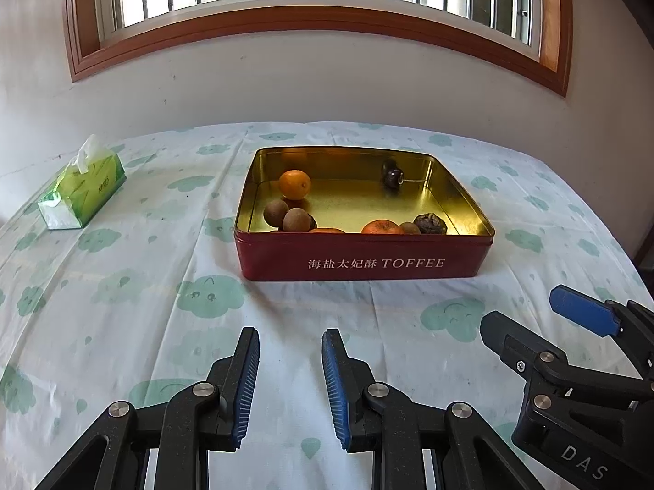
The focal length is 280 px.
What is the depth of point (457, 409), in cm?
6.4
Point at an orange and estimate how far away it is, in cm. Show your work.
Pixel: (293, 183)
Opposite edges: (278, 184), (310, 184)
Size in pixels = 310 - 278 = 32 px
Real size ~ 3.7 cm
Distance from the camera = focal length * real size / size in pixels = 280 * 3.7 / 32 = 32.4 cm
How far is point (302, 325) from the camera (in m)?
0.21
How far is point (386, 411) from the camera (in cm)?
6.7
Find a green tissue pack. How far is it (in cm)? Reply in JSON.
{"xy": [86, 183], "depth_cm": 31.9}
